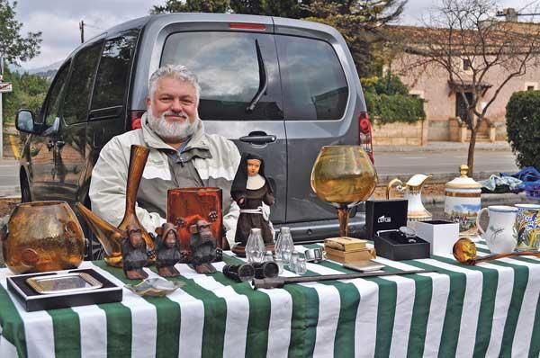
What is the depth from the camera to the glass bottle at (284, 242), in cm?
218.0
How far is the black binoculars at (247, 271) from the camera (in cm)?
187.9
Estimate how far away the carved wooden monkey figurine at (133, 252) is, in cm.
192.1
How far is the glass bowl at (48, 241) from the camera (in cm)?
192.0
